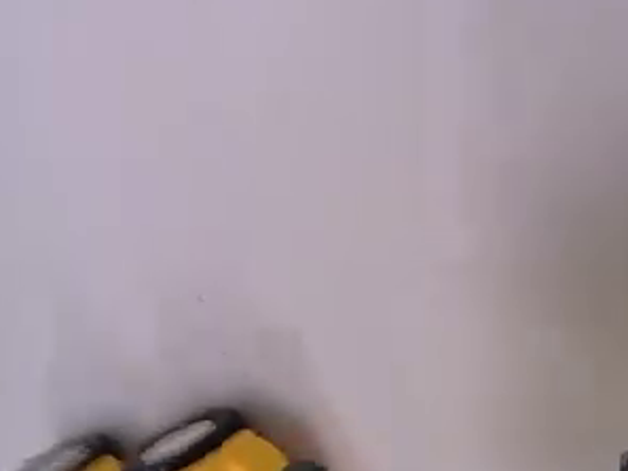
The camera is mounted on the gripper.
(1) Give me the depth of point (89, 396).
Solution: ~22.4 centimetres
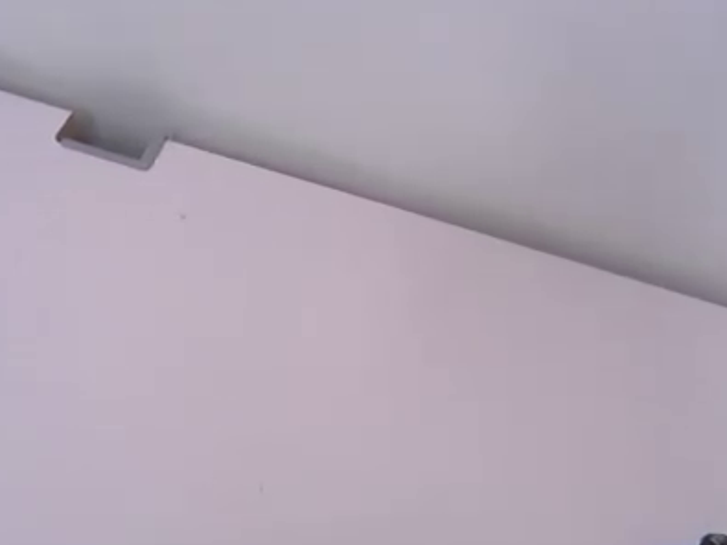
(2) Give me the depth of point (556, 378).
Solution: ~41.8 centimetres
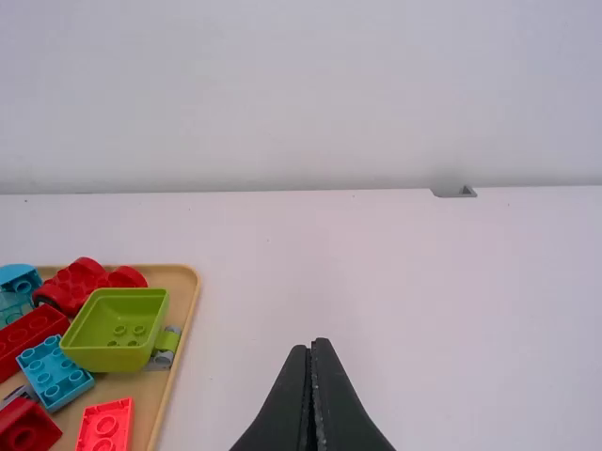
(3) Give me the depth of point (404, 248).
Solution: ~44.1 centimetres
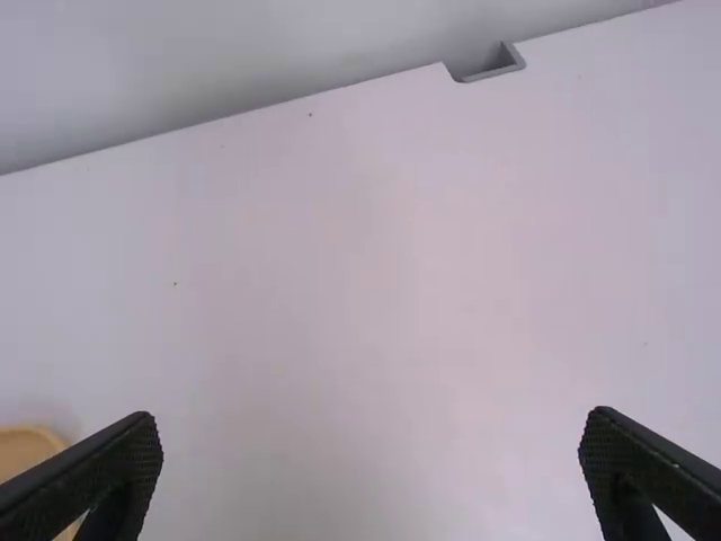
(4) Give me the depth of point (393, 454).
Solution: ~23.9 centimetres
